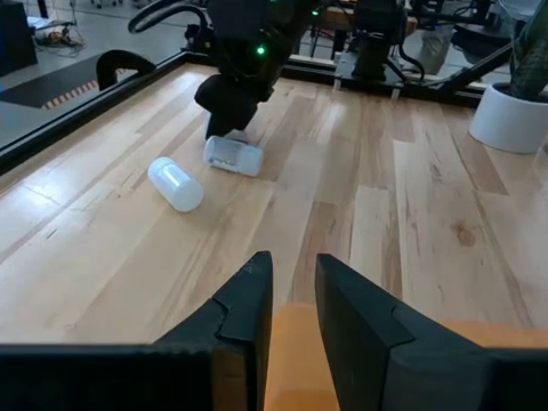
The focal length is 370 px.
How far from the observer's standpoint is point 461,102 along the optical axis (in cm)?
71.3

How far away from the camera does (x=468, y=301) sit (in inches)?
12.03

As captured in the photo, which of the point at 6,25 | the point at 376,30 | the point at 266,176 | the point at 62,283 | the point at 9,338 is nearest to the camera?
the point at 9,338

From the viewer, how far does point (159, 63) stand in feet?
2.325

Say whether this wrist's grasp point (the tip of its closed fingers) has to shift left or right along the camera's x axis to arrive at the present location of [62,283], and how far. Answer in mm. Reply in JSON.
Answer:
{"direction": "left", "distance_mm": 170}

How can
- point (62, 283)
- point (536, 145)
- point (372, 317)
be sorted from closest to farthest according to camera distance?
point (372, 317), point (62, 283), point (536, 145)

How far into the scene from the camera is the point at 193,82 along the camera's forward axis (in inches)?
27.18

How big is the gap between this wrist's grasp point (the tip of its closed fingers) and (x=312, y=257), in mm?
227

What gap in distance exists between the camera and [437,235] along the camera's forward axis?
1.235ft

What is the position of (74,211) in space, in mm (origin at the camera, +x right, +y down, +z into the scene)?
(-193, 6, 350)

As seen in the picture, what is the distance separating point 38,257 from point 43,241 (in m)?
0.020

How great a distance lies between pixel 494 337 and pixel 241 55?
344mm

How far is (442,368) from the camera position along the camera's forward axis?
1.89 inches

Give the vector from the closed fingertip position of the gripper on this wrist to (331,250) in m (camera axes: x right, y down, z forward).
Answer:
(0.046, 0.022, 0.233)

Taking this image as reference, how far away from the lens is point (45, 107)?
9.637 ft

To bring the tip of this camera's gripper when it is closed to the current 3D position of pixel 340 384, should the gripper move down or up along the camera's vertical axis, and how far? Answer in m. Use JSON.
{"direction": "down", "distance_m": 0.023}

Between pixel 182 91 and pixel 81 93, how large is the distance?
3.135 m

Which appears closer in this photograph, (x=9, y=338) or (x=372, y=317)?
(x=372, y=317)

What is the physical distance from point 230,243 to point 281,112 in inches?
13.35

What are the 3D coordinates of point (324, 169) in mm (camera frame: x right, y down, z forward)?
(63, -45, 468)

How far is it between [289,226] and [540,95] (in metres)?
0.462

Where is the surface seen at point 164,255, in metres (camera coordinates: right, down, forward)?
(-0.094, 0.043, 0.315)

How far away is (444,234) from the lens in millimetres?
379

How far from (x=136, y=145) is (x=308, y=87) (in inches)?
15.25

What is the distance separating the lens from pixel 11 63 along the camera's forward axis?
3491 mm

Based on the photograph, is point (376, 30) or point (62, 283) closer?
point (62, 283)

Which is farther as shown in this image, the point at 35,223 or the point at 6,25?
the point at 6,25
